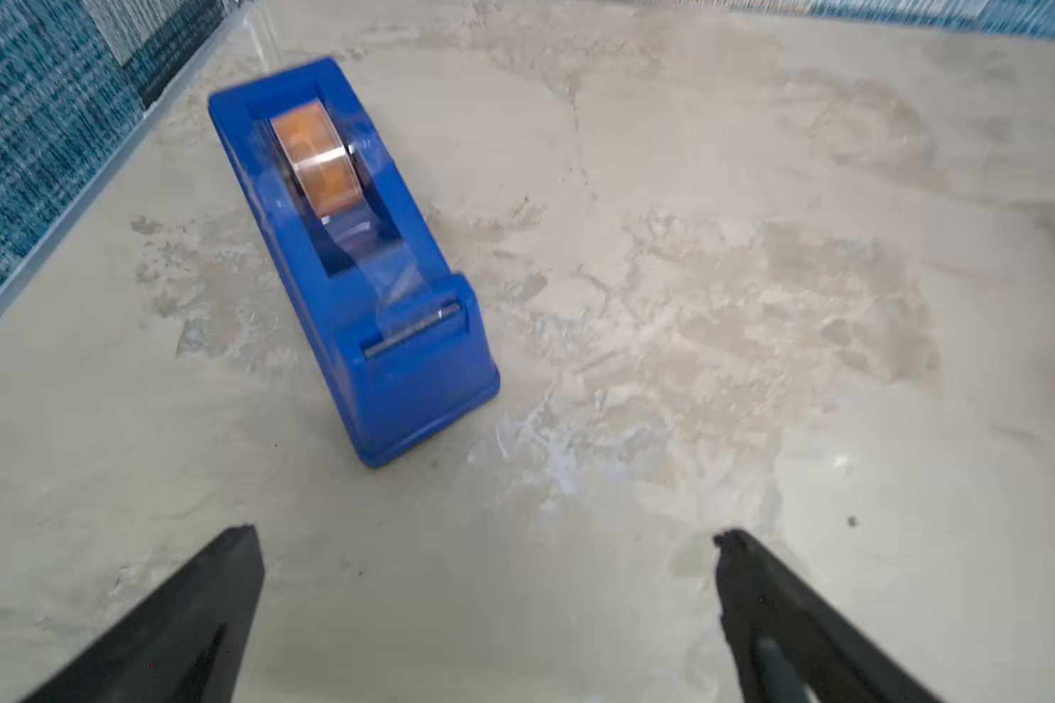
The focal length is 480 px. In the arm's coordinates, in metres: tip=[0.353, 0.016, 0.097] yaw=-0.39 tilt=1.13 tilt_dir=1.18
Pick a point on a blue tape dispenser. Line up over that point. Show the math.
Blue tape dispenser: pixel (353, 263)
Spot straight below the gripper: (480, 610)
Gap right in the picture ≈ -0.046 m
Gap up in the picture ≈ 0.096 m
Picture right, in the arm's axes = (cos(yaw), sin(yaw)) = (cos(-0.39), sin(-0.39)) = (0.925, -0.380)
Picture up, in the arm's axes = (-sin(yaw), cos(yaw)) = (0.380, 0.925)
Move = gap right * picture right + gap up * picture up = -0.046 * (0.925, -0.380) + 0.096 * (0.380, 0.925) = (-0.006, 0.106) m
New position = tip + move = (0.353, 0.016) + (-0.006, 0.106) = (0.347, 0.122) m
Distance to move = sqrt((-0.006)^2 + 0.106^2) = 0.106 m
Lined up before the move (within 0.02 m)? 0.106 >= 0.02, so no
